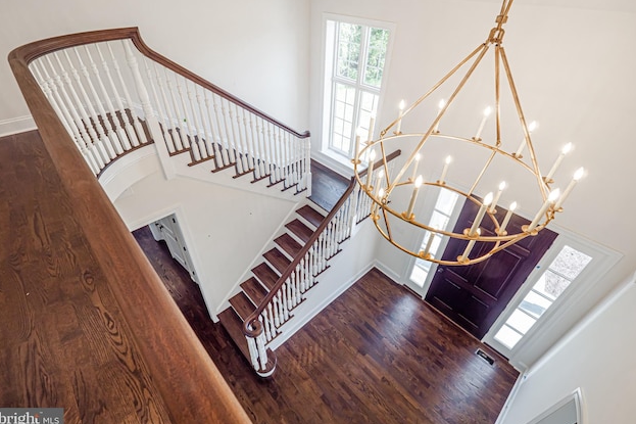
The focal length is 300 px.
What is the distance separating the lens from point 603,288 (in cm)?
268

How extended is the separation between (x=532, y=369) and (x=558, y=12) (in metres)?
3.62

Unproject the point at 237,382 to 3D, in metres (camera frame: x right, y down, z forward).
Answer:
(-0.95, 2.02, 3.51)

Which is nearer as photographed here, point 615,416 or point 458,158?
point 615,416

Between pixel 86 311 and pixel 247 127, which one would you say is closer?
pixel 86 311

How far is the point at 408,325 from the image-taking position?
13.5 feet

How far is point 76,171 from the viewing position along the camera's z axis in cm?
100

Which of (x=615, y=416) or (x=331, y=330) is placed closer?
(x=615, y=416)

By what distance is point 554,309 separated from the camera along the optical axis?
10.1ft

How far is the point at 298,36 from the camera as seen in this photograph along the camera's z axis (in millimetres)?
4253

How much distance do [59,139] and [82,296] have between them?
608 mm

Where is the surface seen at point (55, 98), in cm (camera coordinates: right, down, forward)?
(-183, -79, 209)

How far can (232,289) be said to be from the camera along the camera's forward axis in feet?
14.0

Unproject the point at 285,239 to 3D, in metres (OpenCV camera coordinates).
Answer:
(-0.47, 0.40, 4.29)

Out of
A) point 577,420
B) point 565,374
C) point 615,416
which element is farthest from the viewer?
point 565,374

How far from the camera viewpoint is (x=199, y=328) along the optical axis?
162 inches

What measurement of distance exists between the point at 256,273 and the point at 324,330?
1.23m

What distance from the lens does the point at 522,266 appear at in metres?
3.24

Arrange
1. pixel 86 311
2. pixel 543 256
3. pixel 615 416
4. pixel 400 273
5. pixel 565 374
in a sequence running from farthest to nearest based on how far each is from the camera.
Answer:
pixel 400 273 → pixel 543 256 → pixel 565 374 → pixel 615 416 → pixel 86 311

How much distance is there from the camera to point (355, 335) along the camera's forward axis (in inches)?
156

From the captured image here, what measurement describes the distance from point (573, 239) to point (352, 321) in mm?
2670

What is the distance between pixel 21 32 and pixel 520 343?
591 centimetres

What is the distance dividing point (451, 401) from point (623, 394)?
2.28m
